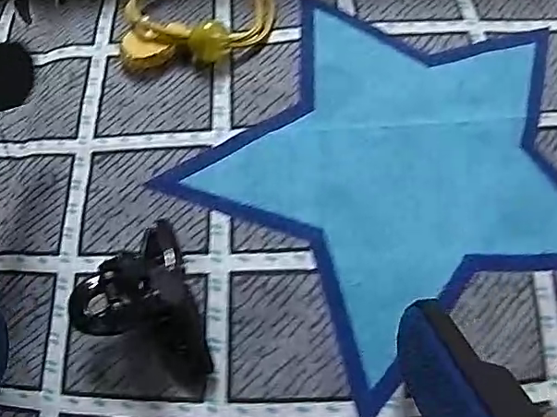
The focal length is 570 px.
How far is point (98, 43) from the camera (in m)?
0.197
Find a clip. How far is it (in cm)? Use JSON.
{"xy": [142, 304], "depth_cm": 13.0}
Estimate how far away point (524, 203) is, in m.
0.138
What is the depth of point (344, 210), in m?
0.149
